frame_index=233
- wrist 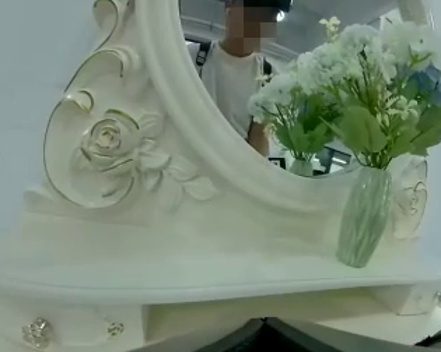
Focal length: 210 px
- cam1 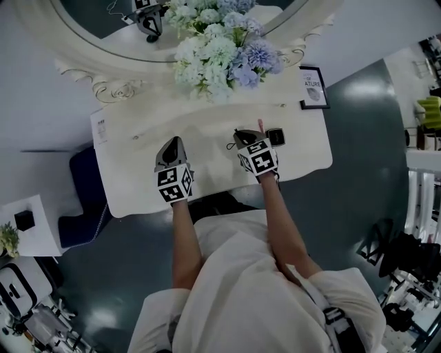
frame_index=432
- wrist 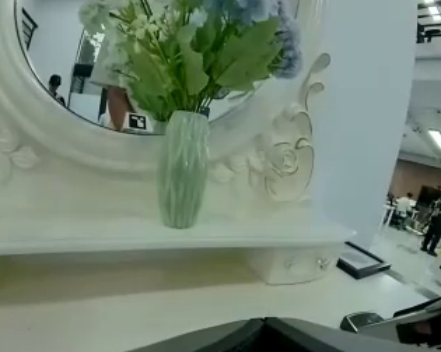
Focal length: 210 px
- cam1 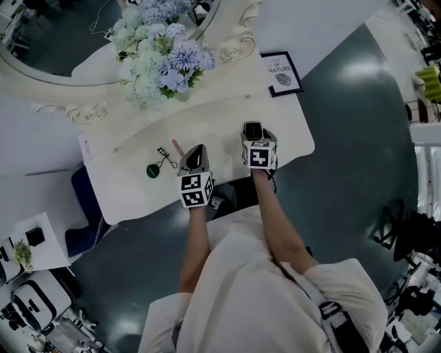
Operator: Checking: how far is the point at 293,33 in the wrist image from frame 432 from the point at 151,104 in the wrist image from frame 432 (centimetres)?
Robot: The 3D distance between the point at 293,33 in the wrist image from frame 432 and the point at 151,104 in the wrist image from frame 432 comes to 24.6 centimeters.
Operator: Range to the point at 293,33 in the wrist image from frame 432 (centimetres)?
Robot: The camera is separated from the point at 293,33 in the wrist image from frame 432 by 21.5 centimeters.
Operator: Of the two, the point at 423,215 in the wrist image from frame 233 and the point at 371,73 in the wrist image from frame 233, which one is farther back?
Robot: Of the point at 423,215 in the wrist image from frame 233 and the point at 371,73 in the wrist image from frame 233, the more remote from the camera is the point at 423,215 in the wrist image from frame 233.
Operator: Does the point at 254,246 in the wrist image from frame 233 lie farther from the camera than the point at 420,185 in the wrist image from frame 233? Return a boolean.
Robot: false
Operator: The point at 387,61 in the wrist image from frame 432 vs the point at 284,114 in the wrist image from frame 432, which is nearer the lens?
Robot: In the comparison between the point at 387,61 in the wrist image from frame 432 and the point at 284,114 in the wrist image from frame 432, the closer to the camera is the point at 284,114 in the wrist image from frame 432.
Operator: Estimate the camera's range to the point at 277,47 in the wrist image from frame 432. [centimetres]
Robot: The point at 277,47 in the wrist image from frame 432 appears at a camera distance of 19.9 centimeters.
